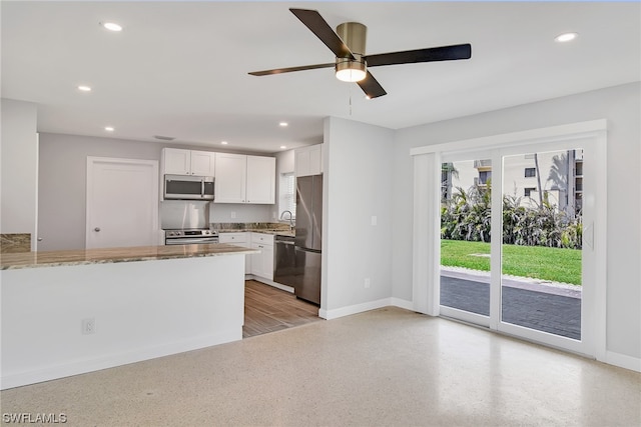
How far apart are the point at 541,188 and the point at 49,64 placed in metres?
4.59

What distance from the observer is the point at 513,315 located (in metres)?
3.96

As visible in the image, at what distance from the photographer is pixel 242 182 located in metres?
6.86

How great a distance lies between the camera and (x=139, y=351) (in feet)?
10.4

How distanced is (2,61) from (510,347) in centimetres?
501

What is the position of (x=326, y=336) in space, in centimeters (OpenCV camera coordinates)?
(6, 128, 383)

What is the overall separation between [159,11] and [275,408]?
2.54 m

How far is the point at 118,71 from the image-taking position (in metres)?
3.07

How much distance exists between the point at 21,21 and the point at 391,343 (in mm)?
3793

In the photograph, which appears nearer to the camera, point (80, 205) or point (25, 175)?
point (25, 175)

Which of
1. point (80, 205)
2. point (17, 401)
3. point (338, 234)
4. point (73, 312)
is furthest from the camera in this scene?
point (80, 205)

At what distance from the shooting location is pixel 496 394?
2654 millimetres

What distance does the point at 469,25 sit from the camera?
7.25 feet

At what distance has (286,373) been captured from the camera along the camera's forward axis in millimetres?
2947

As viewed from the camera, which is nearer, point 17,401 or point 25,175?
point 17,401

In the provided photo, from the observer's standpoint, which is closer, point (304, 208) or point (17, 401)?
point (17, 401)

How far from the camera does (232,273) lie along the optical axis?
373 centimetres

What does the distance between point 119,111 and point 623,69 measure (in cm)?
492

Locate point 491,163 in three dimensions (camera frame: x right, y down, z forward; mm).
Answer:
(1925, -565, 4160)

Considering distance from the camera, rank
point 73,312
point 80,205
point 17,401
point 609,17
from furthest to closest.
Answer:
point 80,205 > point 73,312 > point 17,401 > point 609,17

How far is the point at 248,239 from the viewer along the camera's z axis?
6.68 m

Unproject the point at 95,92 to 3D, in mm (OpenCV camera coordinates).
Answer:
(-2221, -1197, 3645)

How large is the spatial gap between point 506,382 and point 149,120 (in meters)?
4.82
